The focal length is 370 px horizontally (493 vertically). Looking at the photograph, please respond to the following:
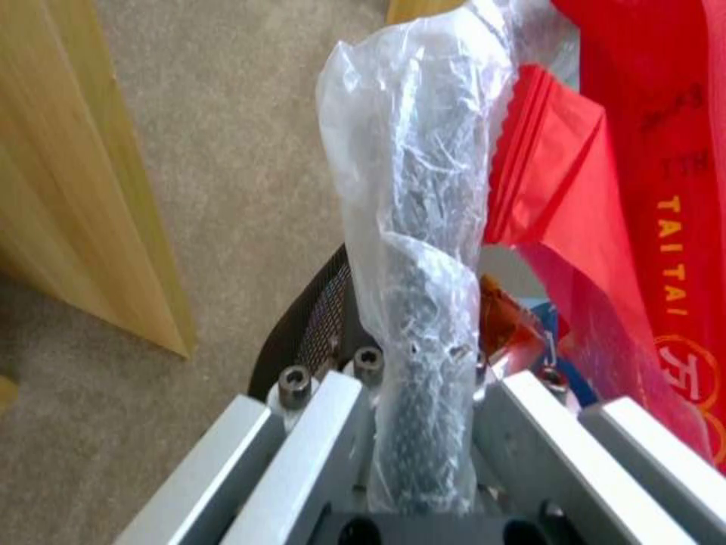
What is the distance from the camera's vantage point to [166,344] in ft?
1.55

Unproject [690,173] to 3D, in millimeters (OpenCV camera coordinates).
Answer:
(98, -23, 108)

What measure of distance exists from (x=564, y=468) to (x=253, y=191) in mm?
651

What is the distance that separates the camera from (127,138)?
0.786 ft

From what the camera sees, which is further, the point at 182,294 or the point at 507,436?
the point at 182,294

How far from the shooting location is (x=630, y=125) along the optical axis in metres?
0.12

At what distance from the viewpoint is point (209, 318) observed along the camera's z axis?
0.52m

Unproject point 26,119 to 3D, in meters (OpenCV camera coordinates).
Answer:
(-0.204, -0.071, 0.222)

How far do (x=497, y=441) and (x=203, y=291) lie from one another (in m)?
0.51

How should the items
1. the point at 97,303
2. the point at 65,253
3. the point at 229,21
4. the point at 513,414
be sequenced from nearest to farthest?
the point at 513,414 < the point at 65,253 < the point at 97,303 < the point at 229,21

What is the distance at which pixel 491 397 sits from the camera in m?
0.09

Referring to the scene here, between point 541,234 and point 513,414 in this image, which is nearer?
point 513,414

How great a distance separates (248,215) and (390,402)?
1.950ft

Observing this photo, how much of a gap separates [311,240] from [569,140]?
55.1 centimetres

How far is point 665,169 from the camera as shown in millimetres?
114

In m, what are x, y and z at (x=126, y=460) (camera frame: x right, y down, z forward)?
(-0.276, 0.164, 0.428)

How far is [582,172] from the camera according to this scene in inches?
4.88

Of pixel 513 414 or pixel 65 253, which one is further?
pixel 65 253

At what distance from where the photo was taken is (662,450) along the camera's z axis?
2.80 inches

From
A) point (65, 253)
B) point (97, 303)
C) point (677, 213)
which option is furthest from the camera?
point (97, 303)

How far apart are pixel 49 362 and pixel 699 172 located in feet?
1.95

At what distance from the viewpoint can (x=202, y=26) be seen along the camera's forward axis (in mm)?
779

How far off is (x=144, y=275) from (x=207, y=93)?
18.93 inches
